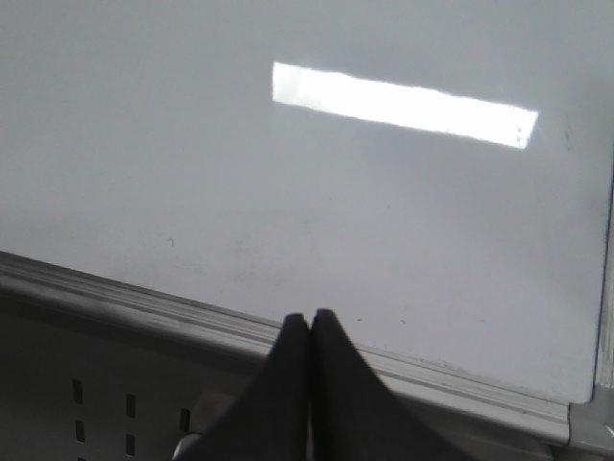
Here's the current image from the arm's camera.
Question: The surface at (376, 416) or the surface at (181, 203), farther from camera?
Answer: surface at (181, 203)

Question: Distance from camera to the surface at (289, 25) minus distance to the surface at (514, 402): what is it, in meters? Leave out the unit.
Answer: 0.056

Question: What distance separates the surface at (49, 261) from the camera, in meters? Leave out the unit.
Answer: 0.244

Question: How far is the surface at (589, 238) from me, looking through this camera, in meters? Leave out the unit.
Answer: 0.246

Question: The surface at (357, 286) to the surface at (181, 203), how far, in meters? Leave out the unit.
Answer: 0.103

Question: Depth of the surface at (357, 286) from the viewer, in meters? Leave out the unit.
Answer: 0.240

